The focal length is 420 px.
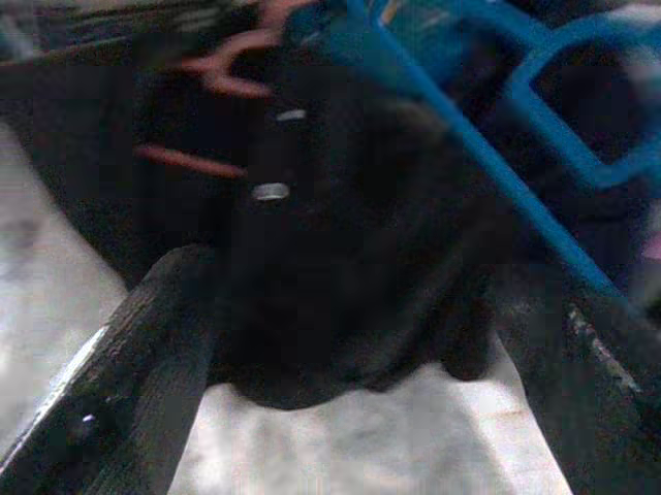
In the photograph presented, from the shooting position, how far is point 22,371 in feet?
2.814

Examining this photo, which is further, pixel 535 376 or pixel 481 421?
pixel 481 421

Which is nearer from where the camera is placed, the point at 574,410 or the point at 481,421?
the point at 574,410

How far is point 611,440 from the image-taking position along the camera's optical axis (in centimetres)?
6.3

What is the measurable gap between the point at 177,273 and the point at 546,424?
7.7 cm

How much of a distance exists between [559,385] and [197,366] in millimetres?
66

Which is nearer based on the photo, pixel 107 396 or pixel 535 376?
pixel 107 396

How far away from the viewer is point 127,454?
5.9 centimetres

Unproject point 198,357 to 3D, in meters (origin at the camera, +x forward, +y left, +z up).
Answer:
(0.077, 0.025, -0.020)

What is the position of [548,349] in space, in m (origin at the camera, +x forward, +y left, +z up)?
(0.078, -0.040, -0.019)

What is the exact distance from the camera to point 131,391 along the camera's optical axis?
0.058 metres

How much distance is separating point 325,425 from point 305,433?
0.141ft

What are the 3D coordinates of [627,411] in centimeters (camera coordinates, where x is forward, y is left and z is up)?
(6.0, -4.2, -2.3)

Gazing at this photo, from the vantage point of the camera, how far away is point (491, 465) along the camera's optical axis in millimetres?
794

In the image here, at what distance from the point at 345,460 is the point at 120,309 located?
80.9 centimetres

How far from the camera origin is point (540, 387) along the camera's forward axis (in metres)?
0.082

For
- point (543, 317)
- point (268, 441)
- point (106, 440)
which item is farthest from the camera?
point (268, 441)

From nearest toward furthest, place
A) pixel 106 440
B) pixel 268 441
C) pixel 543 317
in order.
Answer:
pixel 106 440 < pixel 543 317 < pixel 268 441

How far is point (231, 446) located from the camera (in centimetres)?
78.5

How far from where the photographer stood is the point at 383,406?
2.816 ft

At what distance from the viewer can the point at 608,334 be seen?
0.065m
